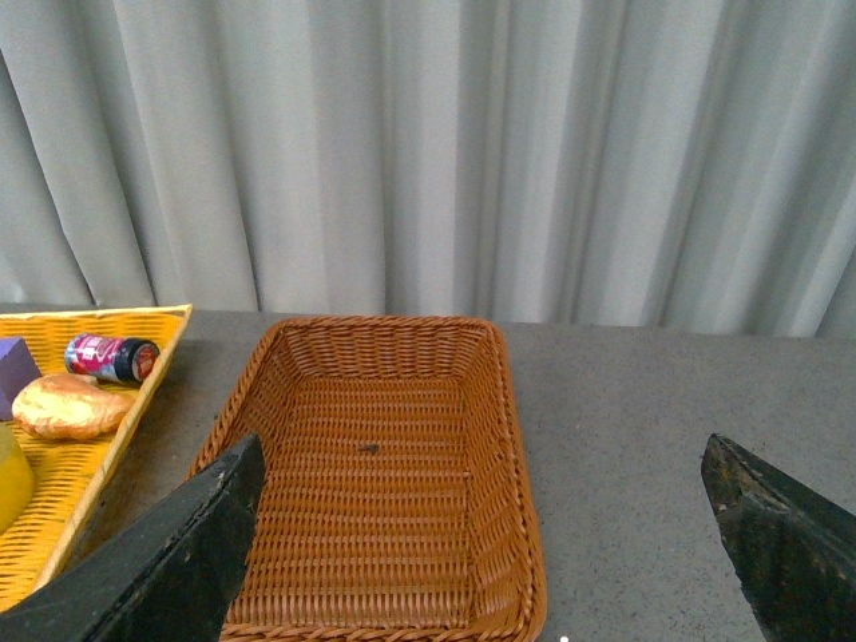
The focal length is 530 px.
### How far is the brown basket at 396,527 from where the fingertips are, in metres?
about 0.330 m

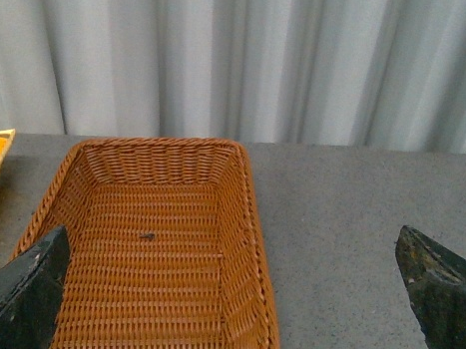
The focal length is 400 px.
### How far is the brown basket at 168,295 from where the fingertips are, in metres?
about 0.331 m

